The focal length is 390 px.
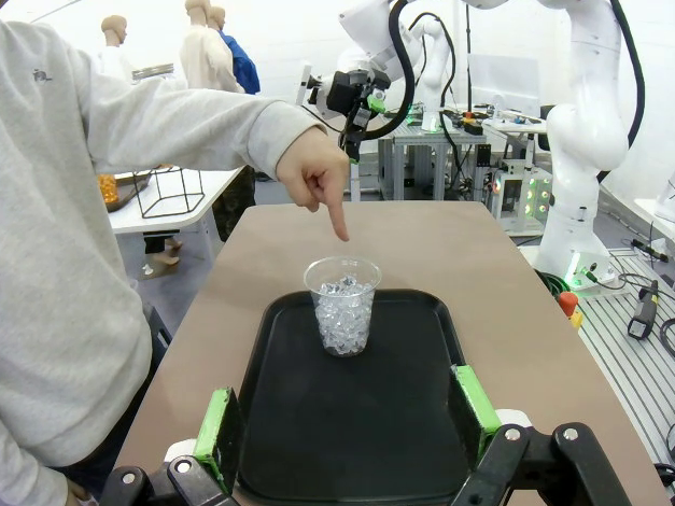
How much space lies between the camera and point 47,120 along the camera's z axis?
34.0cm

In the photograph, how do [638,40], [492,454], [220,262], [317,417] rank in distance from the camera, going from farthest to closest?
[638,40] → [220,262] → [317,417] → [492,454]

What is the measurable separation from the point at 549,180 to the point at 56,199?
2.933 metres

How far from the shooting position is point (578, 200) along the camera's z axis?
2.353 feet

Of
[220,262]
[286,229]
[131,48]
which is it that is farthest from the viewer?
[131,48]

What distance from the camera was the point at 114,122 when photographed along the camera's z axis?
1.388 feet

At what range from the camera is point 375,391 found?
1.410 ft

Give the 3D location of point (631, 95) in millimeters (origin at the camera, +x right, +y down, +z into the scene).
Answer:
(2498, -1397, 2459)

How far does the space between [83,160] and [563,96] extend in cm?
473.7

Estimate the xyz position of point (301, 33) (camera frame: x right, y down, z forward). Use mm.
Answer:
(-372, -2266, 3580)

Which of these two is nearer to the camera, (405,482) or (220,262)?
(405,482)

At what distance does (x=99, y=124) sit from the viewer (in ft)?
1.371

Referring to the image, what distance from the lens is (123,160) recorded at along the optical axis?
17.55 inches

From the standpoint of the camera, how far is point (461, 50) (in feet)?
11.693

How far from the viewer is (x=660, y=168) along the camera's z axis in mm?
2288

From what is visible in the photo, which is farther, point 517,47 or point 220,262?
point 517,47

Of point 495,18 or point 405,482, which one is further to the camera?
point 495,18

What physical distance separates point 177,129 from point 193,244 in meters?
2.431

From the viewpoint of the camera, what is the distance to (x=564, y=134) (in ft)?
2.245

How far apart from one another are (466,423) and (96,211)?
0.505m

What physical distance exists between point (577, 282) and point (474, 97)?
2.236m

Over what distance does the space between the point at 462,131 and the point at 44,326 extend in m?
2.452

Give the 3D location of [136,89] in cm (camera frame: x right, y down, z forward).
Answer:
(-25.9, -21.3, 42.7)
